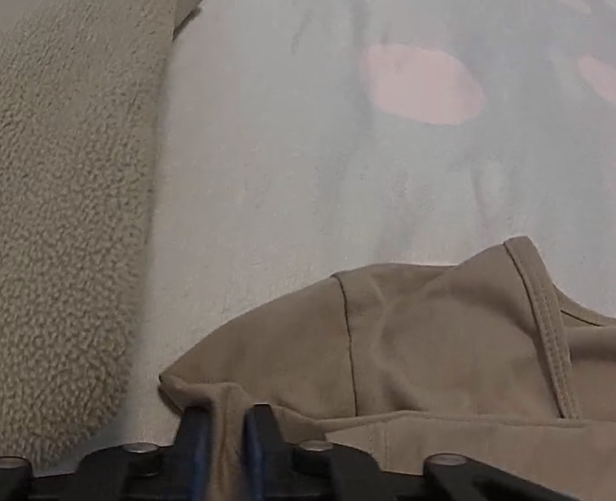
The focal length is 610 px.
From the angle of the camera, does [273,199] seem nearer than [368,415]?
No

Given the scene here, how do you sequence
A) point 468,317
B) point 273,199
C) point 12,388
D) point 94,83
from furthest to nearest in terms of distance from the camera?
point 273,199 > point 468,317 > point 94,83 > point 12,388

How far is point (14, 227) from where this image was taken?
12.8 centimetres

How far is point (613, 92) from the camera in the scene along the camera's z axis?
0.391m

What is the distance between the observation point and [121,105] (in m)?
0.153

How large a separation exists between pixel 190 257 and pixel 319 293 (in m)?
0.049

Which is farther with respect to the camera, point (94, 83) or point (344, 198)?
point (344, 198)

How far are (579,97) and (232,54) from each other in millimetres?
231

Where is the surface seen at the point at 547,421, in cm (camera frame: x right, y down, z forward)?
(8.1, 5.5, 18.6)

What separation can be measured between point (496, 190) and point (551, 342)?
0.318ft

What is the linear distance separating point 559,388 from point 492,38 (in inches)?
10.45

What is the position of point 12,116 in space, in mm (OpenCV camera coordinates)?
(-76, -36, 142)

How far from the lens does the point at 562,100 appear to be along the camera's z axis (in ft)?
1.163

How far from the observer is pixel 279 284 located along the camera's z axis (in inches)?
8.24

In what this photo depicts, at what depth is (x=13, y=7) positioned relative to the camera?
0.553ft

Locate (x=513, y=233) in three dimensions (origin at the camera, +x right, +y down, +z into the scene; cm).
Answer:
(9.2, -0.8, 26.1)

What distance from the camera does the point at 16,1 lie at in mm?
171

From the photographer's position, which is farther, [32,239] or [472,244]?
[472,244]

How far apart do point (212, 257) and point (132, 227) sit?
0.072m

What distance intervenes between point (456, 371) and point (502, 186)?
122mm

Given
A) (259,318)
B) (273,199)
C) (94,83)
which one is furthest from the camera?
(273,199)

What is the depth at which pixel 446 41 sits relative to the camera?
35.4cm

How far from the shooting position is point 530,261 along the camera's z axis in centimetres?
21.4
